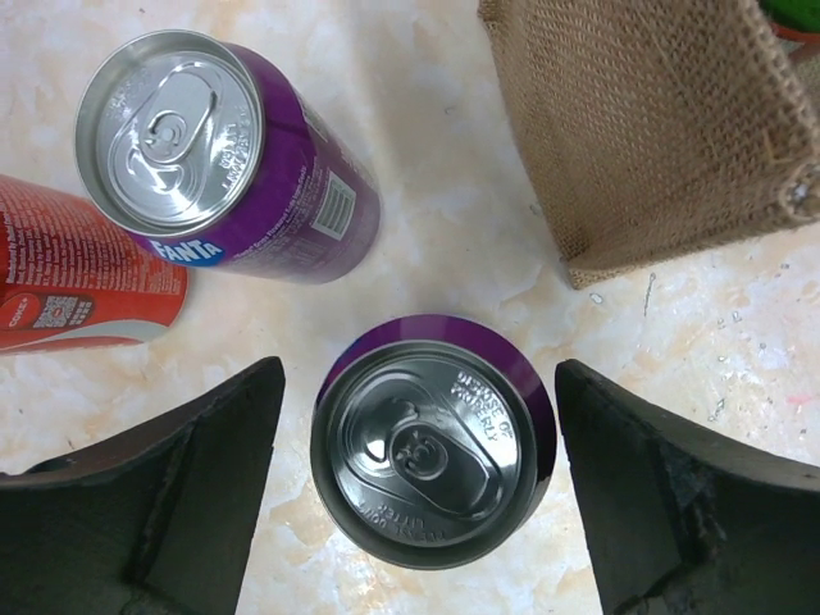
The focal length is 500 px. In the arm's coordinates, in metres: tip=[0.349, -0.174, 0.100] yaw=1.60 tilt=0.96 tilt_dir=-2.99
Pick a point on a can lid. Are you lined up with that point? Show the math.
Can lid: at (429, 442)
Going straight down, the gripper lands at: (419, 372)
Offset right in the picture ≈ 0.008 m
Offset up in the picture ≈ -0.015 m
Picture right, in the arm's axes = (cos(yaw), sin(yaw)) = (cos(1.60), sin(1.60)) = (-0.029, 1.000)
Picture up, in the arm's axes = (-sin(yaw), cos(yaw)) = (-1.000, -0.029)
Move = offset right · picture right + offset up · picture up = 0.008 · (-0.029, 1.000) + (-0.015) · (-1.000, -0.029) = (0.015, 0.008) m
Target = tip + move = (0.349, -0.174) + (0.015, 0.008) = (0.364, -0.166) m
Distance to move = √(0.015² + 0.008²) = 0.017 m
Lined up (within 0.02 m)? 0.017 < 0.02, so yes
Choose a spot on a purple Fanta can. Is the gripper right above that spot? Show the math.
Purple Fanta can: at (224, 154)
Going straight down, the gripper lands at: (419, 372)
Offset right in the picture ≈ -0.044 m
Offset up in the picture ≈ 0.056 m
Picture right, in the arm's axes = (cos(yaw), sin(yaw)) = (cos(1.60), sin(1.60)) = (-0.029, 1.000)
Picture up, in the arm's axes = (-sin(yaw), cos(yaw)) = (-1.000, -0.029)
Move = offset right · picture right + offset up · picture up = -0.044 · (-0.029, 1.000) + 0.056 · (-1.000, -0.029) = (-0.055, -0.046) m
Target = tip + move = (0.349, -0.174) + (-0.055, -0.046) = (0.294, -0.220) m
Distance to move = √((-0.055)² + (-0.046)²) = 0.072 m
Lined up (within 0.02 m)? 0.072 ≥ 0.02, so no
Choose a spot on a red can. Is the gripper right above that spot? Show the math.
Red can: at (77, 276)
Going straight down, the gripper lands at: (419, 372)
Offset right in the picture ≈ -0.125 m
Offset up in the picture ≈ 0.033 m
Picture right, in the arm's axes = (cos(yaw), sin(yaw)) = (cos(1.60), sin(1.60)) = (-0.029, 1.000)
Picture up, in the arm's axes = (-sin(yaw), cos(yaw)) = (-1.000, -0.029)
Move = offset right · picture right + offset up · picture up = -0.125 · (-0.029, 1.000) + 0.033 · (-1.000, -0.029) = (-0.029, -0.126) m
Target = tip + move = (0.349, -0.174) + (-0.029, -0.126) = (0.320, -0.300) m
Distance to move = √((-0.029)² + (-0.126)²) = 0.129 m
Lined up (within 0.02 m)? 0.129 ≥ 0.02, so no
